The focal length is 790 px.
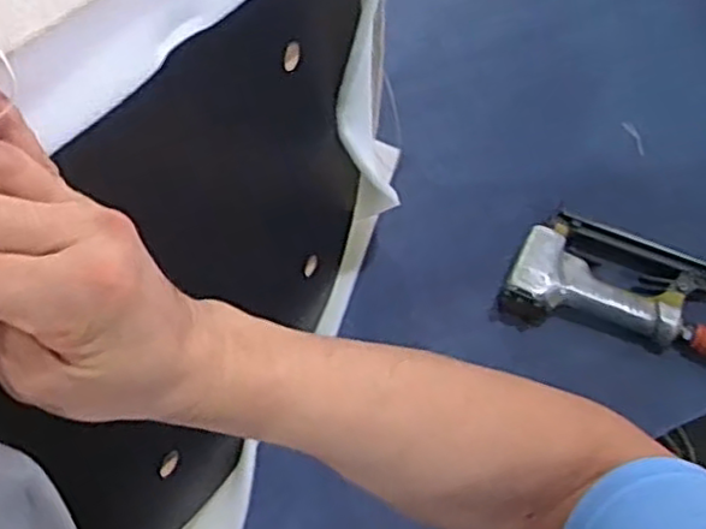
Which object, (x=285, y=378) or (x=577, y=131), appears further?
(x=577, y=131)

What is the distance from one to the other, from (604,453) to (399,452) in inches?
4.32

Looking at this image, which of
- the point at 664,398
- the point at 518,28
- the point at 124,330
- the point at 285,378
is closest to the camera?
the point at 124,330

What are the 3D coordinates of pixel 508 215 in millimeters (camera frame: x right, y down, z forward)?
(166, -52, 835)

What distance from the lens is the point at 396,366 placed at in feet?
1.32

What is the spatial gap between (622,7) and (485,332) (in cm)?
50.7

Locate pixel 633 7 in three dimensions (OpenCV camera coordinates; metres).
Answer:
(0.363, -0.333, 1.004)

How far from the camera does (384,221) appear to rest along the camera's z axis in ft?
2.68

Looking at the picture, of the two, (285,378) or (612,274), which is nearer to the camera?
(285,378)

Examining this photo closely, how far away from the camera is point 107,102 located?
381 mm

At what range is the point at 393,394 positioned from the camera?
392 millimetres

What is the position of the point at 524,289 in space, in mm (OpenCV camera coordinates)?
(167, 24, 755)

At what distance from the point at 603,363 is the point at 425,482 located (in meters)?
0.44

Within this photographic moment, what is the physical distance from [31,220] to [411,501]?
0.24 m

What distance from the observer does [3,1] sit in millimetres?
318

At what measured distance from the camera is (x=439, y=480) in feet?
1.30

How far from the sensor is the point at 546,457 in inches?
15.68

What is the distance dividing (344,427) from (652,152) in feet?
2.17

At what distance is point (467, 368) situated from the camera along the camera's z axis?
0.42 metres

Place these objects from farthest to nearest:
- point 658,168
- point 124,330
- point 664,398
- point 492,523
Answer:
1. point 658,168
2. point 664,398
3. point 492,523
4. point 124,330

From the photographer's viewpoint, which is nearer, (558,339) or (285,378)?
(285,378)

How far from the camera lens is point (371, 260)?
2.677ft
